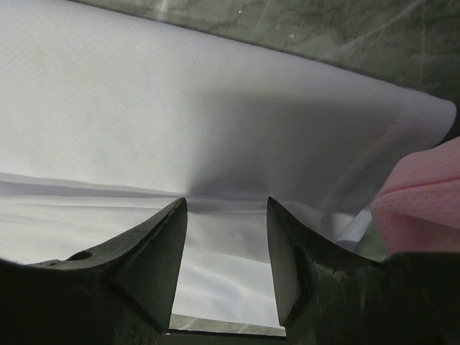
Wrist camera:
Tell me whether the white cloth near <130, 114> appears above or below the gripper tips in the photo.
above
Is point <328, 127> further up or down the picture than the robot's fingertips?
up
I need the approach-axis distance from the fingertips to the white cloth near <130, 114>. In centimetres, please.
2.1 centimetres
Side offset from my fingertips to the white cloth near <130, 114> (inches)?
left by 1.7 inches
